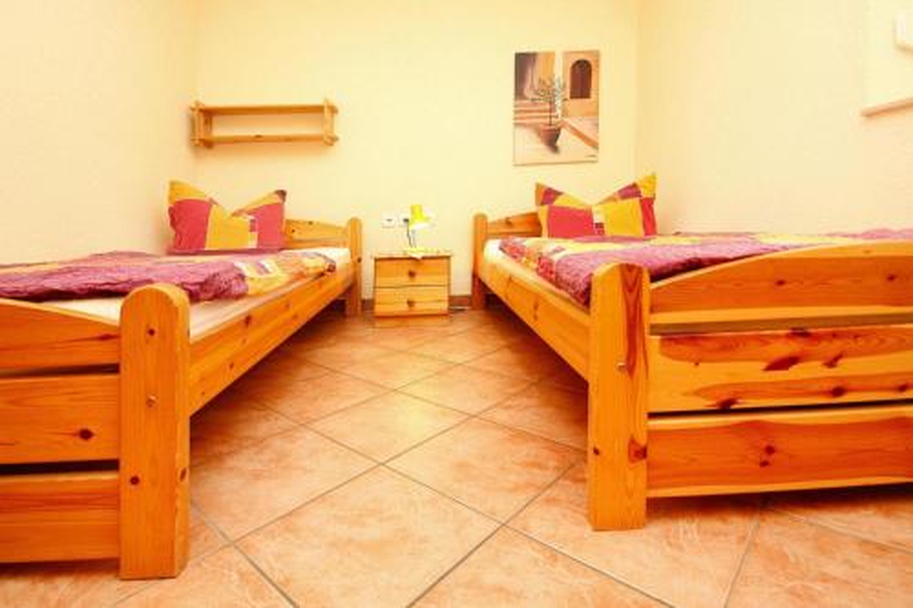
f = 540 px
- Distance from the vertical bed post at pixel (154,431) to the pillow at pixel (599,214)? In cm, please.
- roughly 311.3 cm
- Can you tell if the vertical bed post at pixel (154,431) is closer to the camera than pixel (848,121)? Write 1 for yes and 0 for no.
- 1
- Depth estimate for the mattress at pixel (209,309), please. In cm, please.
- roughly 164.5 cm
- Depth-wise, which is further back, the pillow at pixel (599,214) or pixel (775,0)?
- the pillow at pixel (599,214)
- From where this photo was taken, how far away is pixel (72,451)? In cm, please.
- roughly 121.8 cm
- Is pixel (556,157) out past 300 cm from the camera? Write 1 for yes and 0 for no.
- 1
